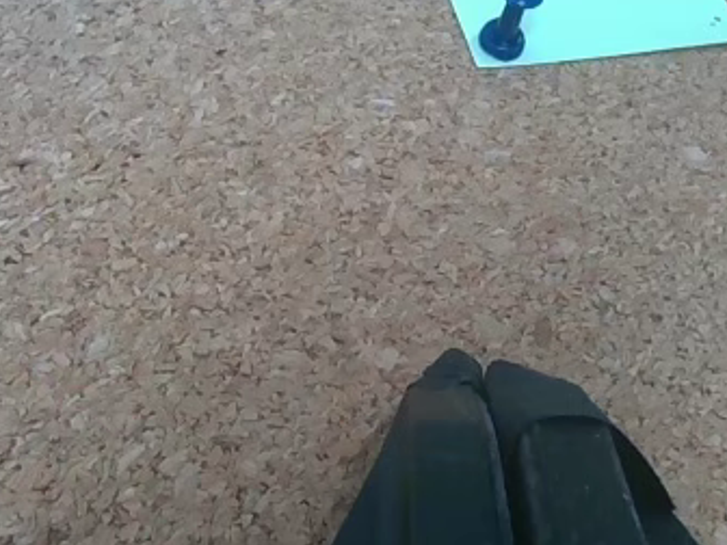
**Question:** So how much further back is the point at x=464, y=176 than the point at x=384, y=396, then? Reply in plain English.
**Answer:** About 21 millimetres further away.

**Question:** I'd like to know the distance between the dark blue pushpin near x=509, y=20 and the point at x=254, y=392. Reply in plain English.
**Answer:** Around 75 millimetres, point to point.

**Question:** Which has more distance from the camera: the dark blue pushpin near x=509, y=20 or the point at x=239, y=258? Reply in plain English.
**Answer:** That would be the dark blue pushpin near x=509, y=20.

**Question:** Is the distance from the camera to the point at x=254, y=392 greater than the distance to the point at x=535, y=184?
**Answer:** No.

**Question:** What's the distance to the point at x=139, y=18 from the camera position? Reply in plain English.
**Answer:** It's about 141 millimetres away.

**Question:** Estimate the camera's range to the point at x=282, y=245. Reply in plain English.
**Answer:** Estimated at 118 millimetres.

